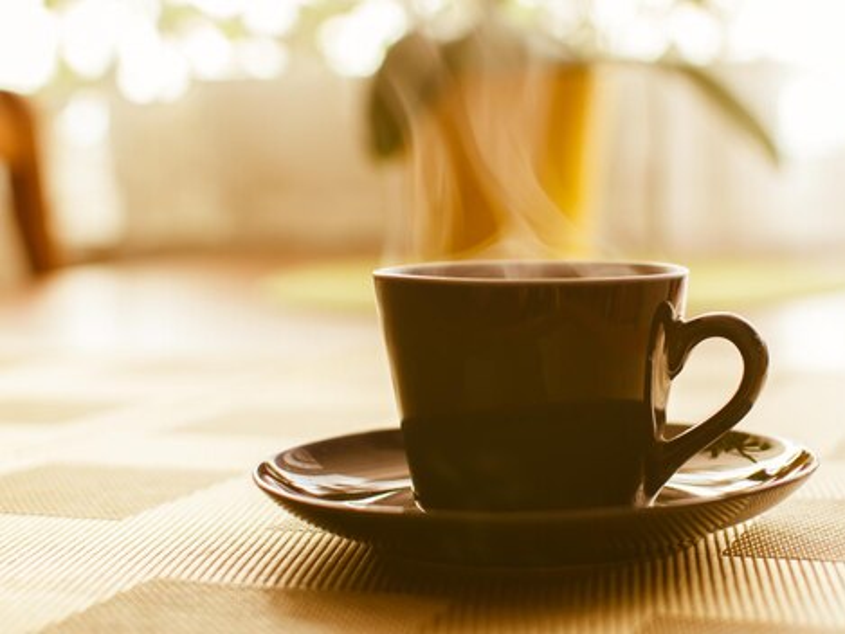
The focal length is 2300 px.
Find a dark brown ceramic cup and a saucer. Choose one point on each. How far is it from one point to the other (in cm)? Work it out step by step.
Dark brown ceramic cup: at (548, 380), depth ≈ 57.9 cm
Saucer: at (525, 539), depth ≈ 54.5 cm
Offset in the image plane ≈ 3.7 cm
Depth offset = 57.9 − 54.5 = 3.4 cm
Straight-line distance = √(offset in the image plane² + depth offset²) = √(3.7² + 3.4²) = 5.0 cm
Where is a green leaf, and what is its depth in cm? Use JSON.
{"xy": [732, 108], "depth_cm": 162.8}
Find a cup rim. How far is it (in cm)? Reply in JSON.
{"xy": [471, 263], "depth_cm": 61.8}
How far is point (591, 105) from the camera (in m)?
1.701
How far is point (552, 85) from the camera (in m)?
1.682
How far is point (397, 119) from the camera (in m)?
1.669
